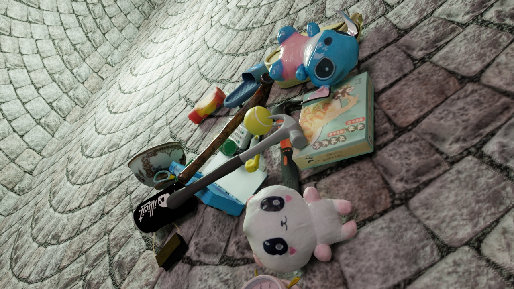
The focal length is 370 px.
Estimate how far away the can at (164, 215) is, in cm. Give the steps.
Opposite edges: (138, 229), (195, 196)
Physical size ≈ 16.0 cm
Size in pixels = sqrt((195 - 138)^2 + (229 - 196)^2) = 66 px
Distance = focal length * physical size / size in pixels = 370 * 16.0 / 66 = 89.7 cm
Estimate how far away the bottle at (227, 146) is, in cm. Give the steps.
Opposite edges: (234, 141), (223, 154)
Physical size ≈ 4.4 cm
Size in pixels = sqrt((234 - 223)^2 + (154 - 141)^2) = 17 px
Distance = focal length * physical size / size in pixels = 370 * 4.4 / 17 = 95.8 cm
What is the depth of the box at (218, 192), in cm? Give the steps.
Opposite edges: (172, 161), (249, 196)
Physical size ≈ 19.6 cm
Size in pixels = sqrt((249 - 172)^2 + (196 - 161)^2) = 85 px
Distance = focal length * physical size / size in pixels = 370 * 19.6 / 85 = 85.3 cm
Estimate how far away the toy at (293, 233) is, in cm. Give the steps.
Opposite edges: (242, 228), (356, 228)
Physical size ≈ 18.3 cm
Size in pixels = 356 - 242 = 114 px
Distance = focal length * physical size / size in pixels = 370 * 18.3 / 114 = 59.4 cm
